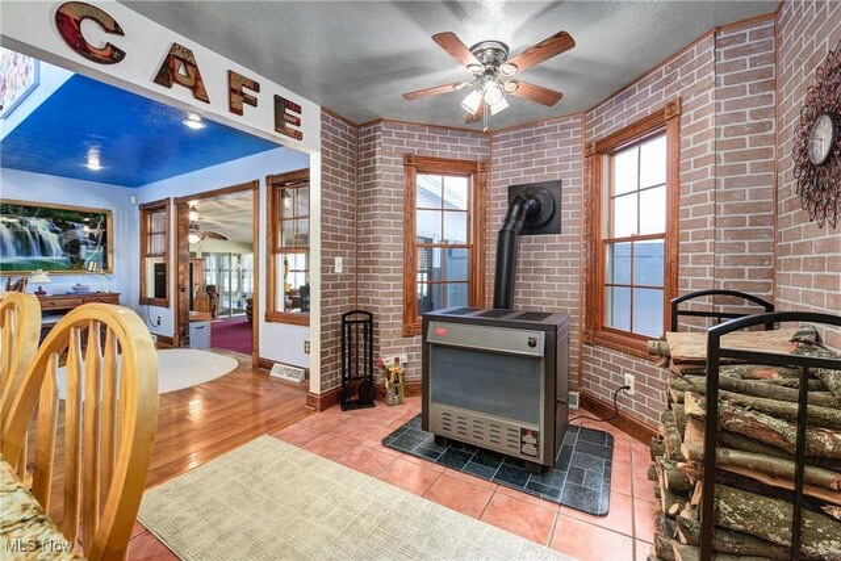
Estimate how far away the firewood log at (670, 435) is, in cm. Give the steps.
Edges: (664, 411), (681, 460)
Physical size: about 20.6 cm
Size in the image = sqrt((681 - 664)^2 + (460 - 411)^2) = 52 px
Focal length: about 360 px
Depth = focal length * physical size / size in the image = 360 * 20.6 / 52 = 142.6 cm
